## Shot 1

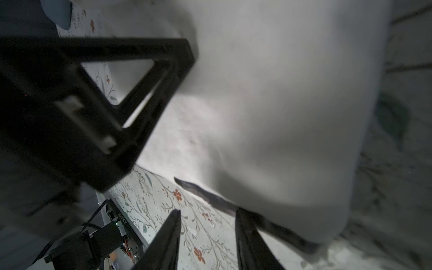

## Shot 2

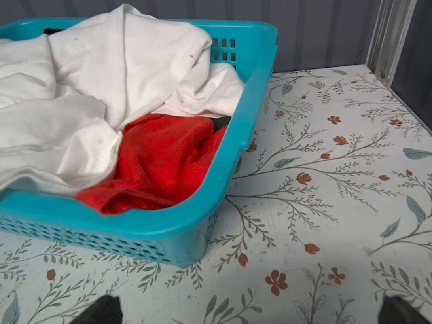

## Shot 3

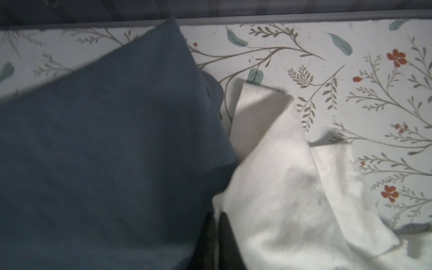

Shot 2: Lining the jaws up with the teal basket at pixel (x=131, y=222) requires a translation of 52 millimeters to the left and 11 millimeters up.
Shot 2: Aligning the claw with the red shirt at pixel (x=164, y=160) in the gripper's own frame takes 57 millimeters to the left and 5 millimeters up.
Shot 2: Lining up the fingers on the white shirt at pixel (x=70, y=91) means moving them 159 millimeters to the left and 30 millimeters up.
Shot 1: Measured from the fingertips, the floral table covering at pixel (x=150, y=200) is 190 millimeters away.
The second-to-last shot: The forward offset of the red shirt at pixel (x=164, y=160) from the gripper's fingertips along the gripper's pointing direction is 100 millimeters.
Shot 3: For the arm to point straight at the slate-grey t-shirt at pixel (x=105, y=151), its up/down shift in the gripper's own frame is 29 millimeters up.
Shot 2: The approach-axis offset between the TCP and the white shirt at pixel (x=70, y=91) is 177 millimeters.
